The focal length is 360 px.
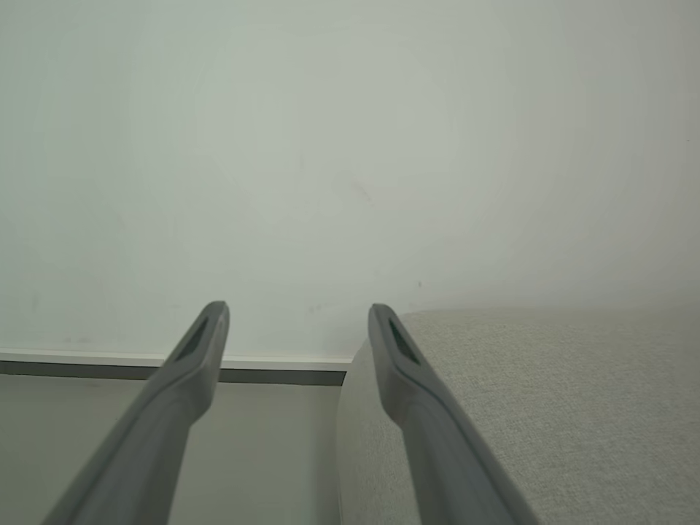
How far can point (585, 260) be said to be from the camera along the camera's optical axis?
2.284 feet

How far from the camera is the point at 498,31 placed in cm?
51.2

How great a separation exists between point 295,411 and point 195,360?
2.108ft

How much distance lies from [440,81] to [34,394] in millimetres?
911

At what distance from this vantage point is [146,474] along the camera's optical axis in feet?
0.194

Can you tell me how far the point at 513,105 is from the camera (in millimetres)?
560

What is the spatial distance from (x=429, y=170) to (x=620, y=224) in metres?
0.360

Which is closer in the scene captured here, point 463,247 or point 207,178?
point 207,178

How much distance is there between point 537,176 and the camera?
2.015 feet

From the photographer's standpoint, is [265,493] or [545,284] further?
[545,284]

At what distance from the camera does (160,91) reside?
47.9 cm

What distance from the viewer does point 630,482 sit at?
0.239 metres

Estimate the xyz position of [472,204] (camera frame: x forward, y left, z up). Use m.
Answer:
(0.623, -0.201, 0.096)

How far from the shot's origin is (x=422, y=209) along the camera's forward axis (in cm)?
61.5

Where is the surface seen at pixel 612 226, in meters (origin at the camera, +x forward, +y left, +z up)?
(0.670, -0.454, 0.063)

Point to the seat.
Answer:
[567, 409]

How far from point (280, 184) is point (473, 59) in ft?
1.090

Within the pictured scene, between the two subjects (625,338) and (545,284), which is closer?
(625,338)
